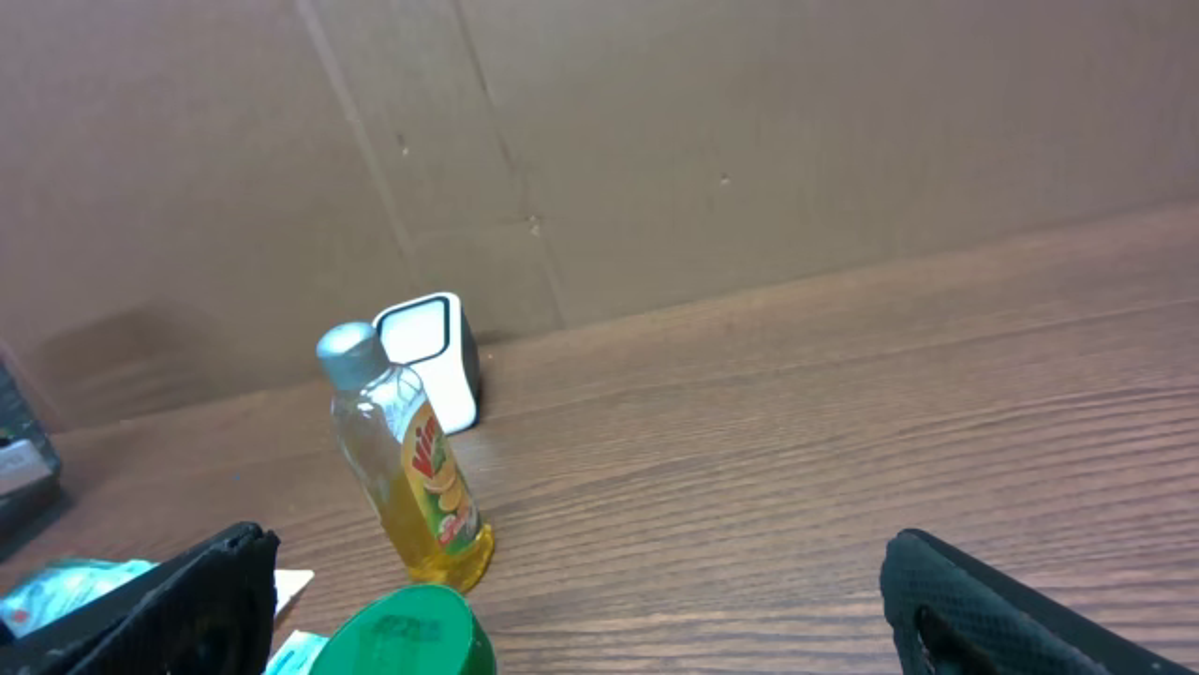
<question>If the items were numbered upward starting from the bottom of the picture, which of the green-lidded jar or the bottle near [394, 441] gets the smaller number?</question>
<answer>the green-lidded jar</answer>
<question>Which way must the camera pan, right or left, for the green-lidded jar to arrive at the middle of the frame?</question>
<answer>left</answer>
